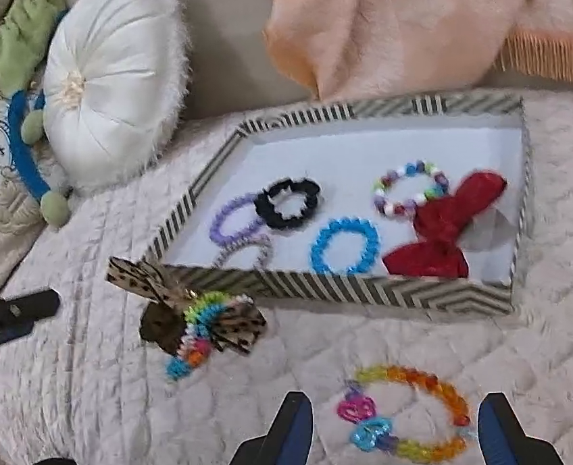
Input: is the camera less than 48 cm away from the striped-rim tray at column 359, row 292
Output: Yes.
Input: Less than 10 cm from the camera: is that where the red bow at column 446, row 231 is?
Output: No.
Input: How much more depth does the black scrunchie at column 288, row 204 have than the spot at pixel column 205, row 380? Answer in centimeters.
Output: 10.7 cm.
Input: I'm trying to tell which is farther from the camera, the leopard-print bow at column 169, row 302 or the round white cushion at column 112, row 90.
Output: The round white cushion.
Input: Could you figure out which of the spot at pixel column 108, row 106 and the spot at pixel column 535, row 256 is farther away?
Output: The spot at pixel column 108, row 106.
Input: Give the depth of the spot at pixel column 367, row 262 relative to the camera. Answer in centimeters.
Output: 30.4 cm.
